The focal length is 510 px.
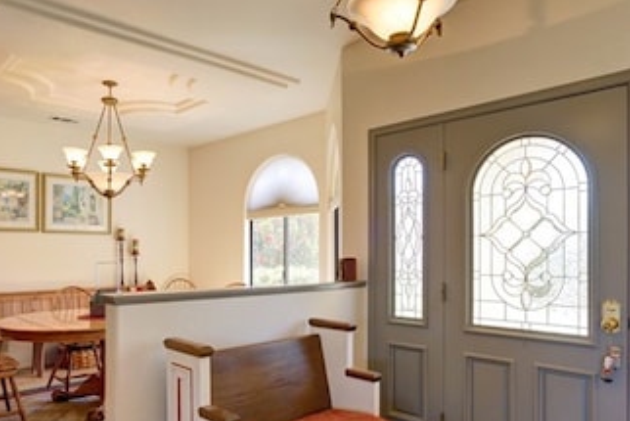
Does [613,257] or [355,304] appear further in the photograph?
[355,304]

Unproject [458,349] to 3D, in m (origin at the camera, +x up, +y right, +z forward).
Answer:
(-0.86, 0.85, 3.15)

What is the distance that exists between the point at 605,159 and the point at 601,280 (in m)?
0.61

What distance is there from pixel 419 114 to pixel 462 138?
0.34 metres

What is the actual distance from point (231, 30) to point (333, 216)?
2.19 metres

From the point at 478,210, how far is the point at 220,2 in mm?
2004

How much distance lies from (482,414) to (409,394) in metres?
0.47

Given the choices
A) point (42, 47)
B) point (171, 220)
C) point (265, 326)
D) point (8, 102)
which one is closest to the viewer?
point (265, 326)

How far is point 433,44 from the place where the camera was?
3.43m

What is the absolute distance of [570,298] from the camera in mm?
2860

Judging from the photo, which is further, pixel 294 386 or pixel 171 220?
pixel 171 220

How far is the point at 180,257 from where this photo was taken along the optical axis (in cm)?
691

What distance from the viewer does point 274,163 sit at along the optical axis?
6207 mm

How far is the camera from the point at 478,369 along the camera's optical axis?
3.07 metres

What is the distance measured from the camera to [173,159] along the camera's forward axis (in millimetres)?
6920

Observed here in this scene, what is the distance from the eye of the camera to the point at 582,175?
2872 millimetres

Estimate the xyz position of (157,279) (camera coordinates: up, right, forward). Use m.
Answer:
(-0.94, -2.16, 6.63)

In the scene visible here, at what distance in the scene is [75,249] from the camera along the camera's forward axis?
5.86 meters

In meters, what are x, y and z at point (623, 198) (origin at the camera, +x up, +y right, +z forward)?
(0.04, 1.49, 2.72)

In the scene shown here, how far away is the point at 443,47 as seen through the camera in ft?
11.1

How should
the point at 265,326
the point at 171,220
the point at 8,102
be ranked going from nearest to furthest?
1. the point at 265,326
2. the point at 8,102
3. the point at 171,220

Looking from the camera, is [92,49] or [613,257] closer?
[613,257]

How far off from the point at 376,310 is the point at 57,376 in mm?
3515
